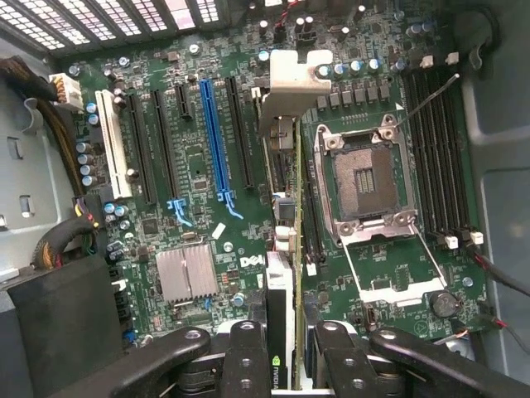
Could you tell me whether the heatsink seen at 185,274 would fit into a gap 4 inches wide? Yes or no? Yes
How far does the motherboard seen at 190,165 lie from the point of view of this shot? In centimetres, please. Maybe 27.1 centimetres.
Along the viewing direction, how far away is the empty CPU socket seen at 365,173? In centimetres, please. About 27.0 centimetres.
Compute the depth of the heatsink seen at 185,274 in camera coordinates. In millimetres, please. It's 266 millimetres away.
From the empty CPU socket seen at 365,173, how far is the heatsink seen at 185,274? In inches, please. My estimate is 6.7 inches.
